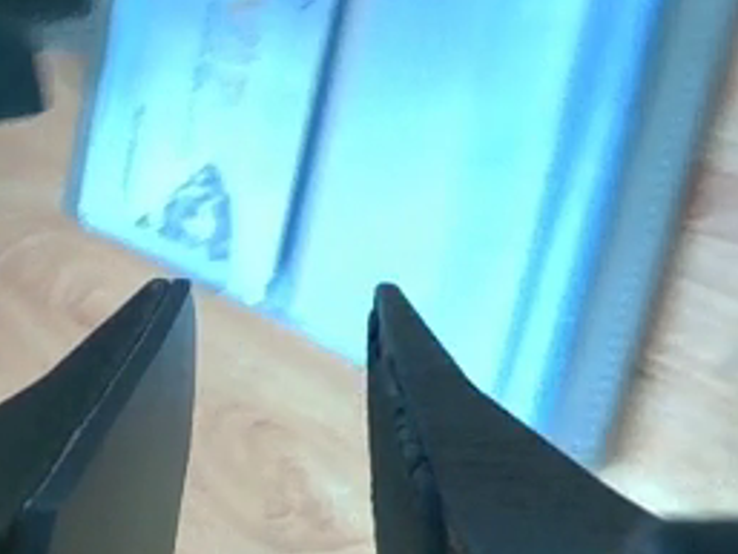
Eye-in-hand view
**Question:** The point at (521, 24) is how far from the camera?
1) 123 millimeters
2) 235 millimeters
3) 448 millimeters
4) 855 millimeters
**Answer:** 2

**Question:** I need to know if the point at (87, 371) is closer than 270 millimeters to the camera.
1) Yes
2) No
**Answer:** 1

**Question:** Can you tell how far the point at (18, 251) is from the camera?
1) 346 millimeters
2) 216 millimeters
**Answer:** 1

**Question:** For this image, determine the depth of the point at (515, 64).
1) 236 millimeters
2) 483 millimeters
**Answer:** 1

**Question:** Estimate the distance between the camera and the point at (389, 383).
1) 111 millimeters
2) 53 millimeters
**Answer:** 1

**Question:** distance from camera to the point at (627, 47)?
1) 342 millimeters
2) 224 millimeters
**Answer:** 2

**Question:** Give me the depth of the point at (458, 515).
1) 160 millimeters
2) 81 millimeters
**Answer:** 2

